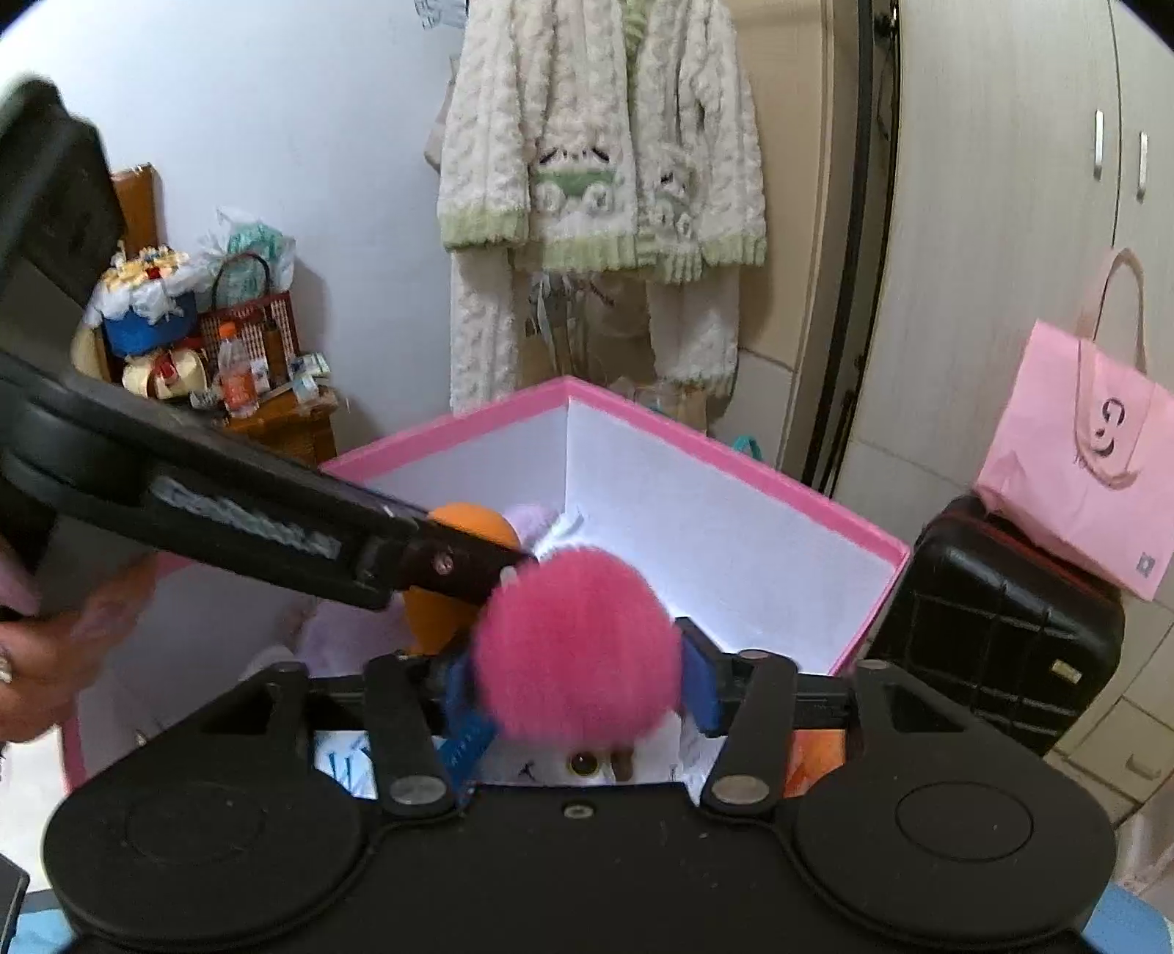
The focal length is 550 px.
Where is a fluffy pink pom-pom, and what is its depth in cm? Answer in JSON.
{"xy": [577, 647], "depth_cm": 11.8}
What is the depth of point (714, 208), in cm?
80.5
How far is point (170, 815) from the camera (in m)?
0.041
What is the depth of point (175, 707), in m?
0.201
